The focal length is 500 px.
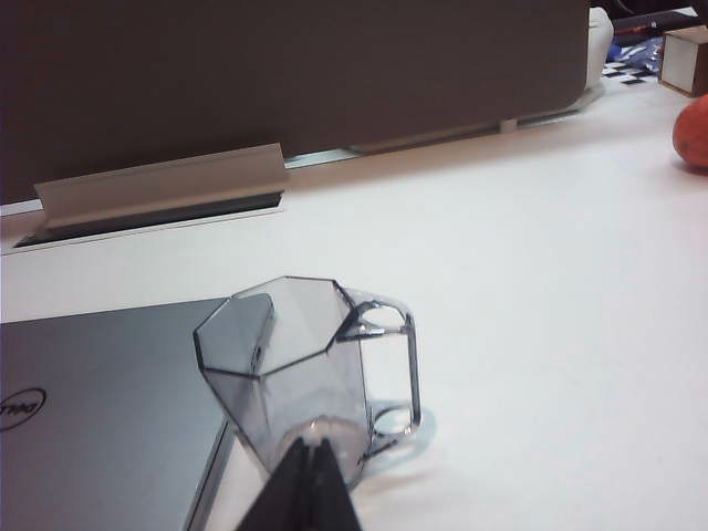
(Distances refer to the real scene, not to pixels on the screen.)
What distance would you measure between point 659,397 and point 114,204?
2.343 ft

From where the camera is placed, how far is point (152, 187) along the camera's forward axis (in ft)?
2.373

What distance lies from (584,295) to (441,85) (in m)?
0.396

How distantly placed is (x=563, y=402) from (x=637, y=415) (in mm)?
39

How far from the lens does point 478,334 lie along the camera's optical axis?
0.364 metres

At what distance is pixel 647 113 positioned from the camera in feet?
2.240

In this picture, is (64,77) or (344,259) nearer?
(344,259)

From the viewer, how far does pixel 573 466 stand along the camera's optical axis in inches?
10.40

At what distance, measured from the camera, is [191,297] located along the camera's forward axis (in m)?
0.486

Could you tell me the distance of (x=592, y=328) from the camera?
350 millimetres

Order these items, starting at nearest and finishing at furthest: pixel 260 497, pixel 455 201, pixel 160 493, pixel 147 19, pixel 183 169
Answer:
pixel 260 497
pixel 160 493
pixel 455 201
pixel 147 19
pixel 183 169

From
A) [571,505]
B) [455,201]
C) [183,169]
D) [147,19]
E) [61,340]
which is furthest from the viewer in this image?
[183,169]

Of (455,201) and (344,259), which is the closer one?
(344,259)

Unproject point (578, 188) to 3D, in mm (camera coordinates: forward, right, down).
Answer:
(533, 230, -79)

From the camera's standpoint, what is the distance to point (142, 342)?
39.8 centimetres

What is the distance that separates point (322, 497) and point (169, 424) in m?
0.272

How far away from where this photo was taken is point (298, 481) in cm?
8.7

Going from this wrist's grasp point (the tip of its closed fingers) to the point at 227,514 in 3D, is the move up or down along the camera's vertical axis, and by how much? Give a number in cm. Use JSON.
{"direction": "down", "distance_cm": 10.0}

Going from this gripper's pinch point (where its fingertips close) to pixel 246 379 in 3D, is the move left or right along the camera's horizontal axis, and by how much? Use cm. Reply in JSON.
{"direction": "left", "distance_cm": 4.1}

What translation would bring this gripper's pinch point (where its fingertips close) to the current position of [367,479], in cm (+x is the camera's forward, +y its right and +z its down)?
(18.4, 1.3, 8.2)

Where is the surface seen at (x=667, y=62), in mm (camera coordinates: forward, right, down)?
(764, 466, -305)

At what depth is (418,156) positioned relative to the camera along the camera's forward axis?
702 mm

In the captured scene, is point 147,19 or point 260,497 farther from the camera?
point 147,19

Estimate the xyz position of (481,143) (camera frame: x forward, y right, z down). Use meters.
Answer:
(0.705, 0.170, -0.169)

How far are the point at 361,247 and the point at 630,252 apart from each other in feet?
0.789

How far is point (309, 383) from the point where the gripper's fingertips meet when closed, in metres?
0.137

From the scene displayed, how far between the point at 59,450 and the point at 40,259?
1.318 ft
